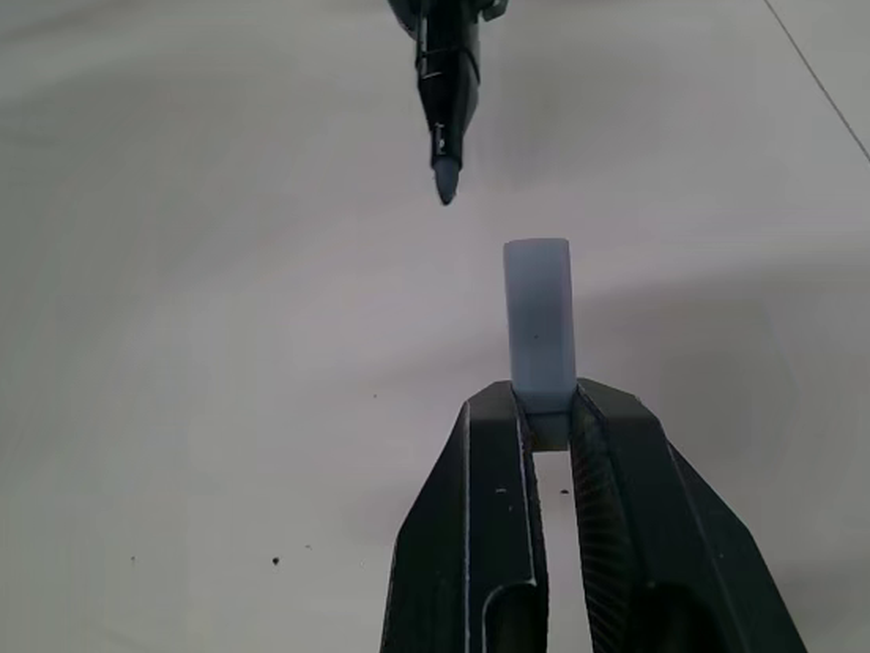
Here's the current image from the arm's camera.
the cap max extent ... 27 millimeters.
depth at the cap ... 93 millimeters.
